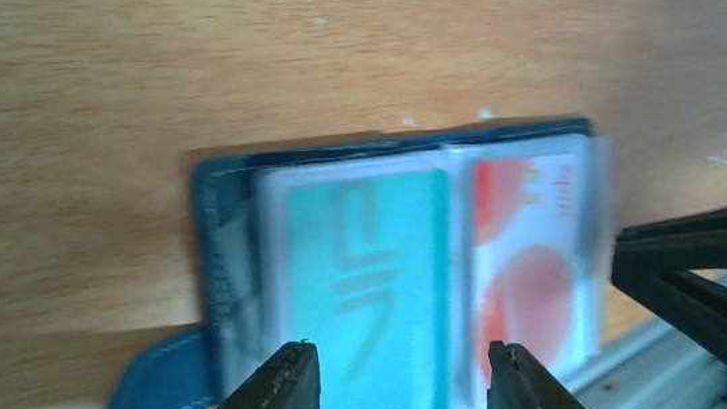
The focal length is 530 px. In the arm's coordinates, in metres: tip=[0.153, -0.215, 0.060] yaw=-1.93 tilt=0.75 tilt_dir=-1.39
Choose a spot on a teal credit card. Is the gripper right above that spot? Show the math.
Teal credit card: pixel (358, 239)
Where the gripper would land: (290, 306)
Error right in the image ≈ 0.019 m
Error up in the image ≈ 0.015 m
Image right, in the arm's axes = (cos(yaw), sin(yaw)) = (cos(-1.93), sin(-1.93)) = (-0.352, -0.936)
Image up, in the arm's axes = (-sin(yaw), cos(yaw)) = (0.936, -0.352)
Move = error right * image right + error up * image up = 0.019 * (-0.352, -0.936) + 0.015 * (0.936, -0.352) = (0.007, -0.023) m
Goal = tip + move = (0.153, -0.215) + (0.007, -0.023) = (0.160, -0.238) m
Distance to move = sqrt(0.007^2 + (-0.023)^2) = 0.024 m
Lined up (within 0.02 m)? 0.024 >= 0.02, so no
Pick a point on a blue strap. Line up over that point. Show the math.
Blue strap: pixel (166, 385)
Where the gripper would land: (290, 306)
Error right in the image ≈ -0.028 m
Error up in the image ≈ -0.017 m
Image right, in the arm's axes = (cos(yaw), sin(yaw)) = (cos(-1.93), sin(-1.93)) = (-0.352, -0.936)
Image up, in the arm's axes = (-sin(yaw), cos(yaw)) = (0.936, -0.352)
Move = error right * image right + error up * image up = -0.028 * (-0.352, -0.936) + (-0.017) * (0.936, -0.352) = (-0.006, 0.032) m
Goal = tip + move = (0.153, -0.215) + (-0.006, 0.032) = (0.147, -0.183) m
Distance to move = sqrt((-0.006)^2 + 0.032^2) = 0.033 m
Lined up already (within 0.02 m)? 0.033 >= 0.02, so no
